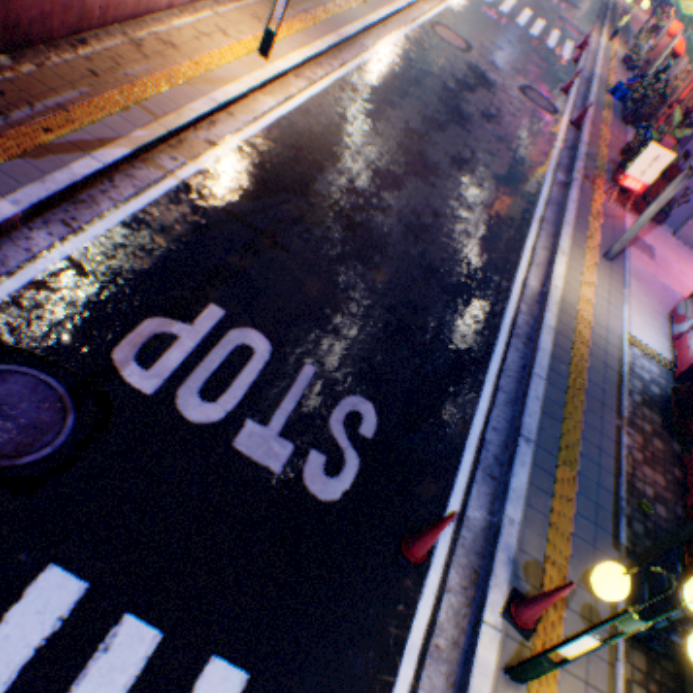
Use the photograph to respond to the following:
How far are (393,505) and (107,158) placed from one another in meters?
5.50

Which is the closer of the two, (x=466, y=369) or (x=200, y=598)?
(x=200, y=598)

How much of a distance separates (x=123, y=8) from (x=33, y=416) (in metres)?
7.23

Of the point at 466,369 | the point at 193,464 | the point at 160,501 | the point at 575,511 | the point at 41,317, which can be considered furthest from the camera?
the point at 466,369

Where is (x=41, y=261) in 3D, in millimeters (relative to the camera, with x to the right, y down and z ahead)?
(-3166, -880, 6891)

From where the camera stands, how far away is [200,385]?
6690 mm

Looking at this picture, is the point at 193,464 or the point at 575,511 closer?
the point at 193,464

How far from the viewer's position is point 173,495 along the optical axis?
5767 millimetres

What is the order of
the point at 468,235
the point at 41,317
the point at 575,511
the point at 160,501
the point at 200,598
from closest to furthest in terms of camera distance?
the point at 200,598 < the point at 160,501 < the point at 41,317 < the point at 575,511 < the point at 468,235

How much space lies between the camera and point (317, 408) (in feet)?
23.4

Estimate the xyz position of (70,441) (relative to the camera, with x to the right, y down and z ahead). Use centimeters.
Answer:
(-241, 86, 571)

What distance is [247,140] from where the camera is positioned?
10140 millimetres

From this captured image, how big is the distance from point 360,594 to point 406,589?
20.9 inches

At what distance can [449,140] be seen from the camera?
13738 millimetres

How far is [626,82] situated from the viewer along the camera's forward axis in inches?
972

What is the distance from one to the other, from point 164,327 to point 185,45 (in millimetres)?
6130

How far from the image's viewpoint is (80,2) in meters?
9.11

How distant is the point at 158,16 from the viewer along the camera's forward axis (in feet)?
35.8

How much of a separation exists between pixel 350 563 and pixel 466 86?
14.2m

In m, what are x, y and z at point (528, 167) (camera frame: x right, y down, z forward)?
(4.47, -4.29, 14.85)

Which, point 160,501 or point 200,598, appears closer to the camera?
point 200,598

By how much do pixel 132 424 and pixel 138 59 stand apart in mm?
6430

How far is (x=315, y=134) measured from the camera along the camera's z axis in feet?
36.9
